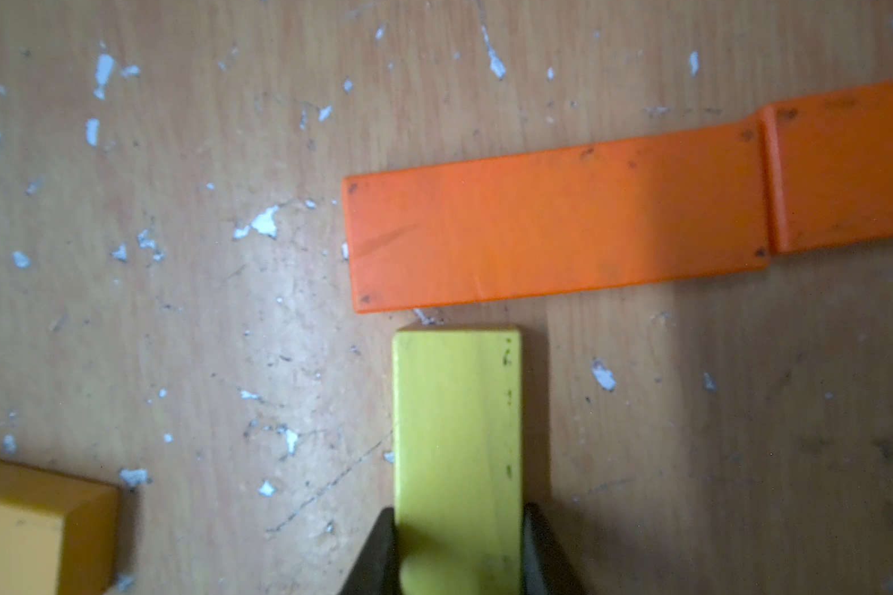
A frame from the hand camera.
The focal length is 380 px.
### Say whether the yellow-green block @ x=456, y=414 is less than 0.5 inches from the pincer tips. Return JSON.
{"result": false}

